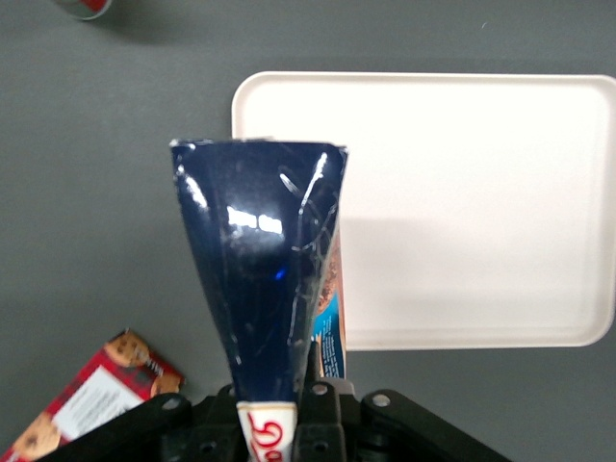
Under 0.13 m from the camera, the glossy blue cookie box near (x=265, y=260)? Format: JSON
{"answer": true}
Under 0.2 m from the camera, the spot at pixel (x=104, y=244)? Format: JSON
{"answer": false}
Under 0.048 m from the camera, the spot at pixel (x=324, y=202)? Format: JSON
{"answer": false}
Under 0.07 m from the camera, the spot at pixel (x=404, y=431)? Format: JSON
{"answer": false}
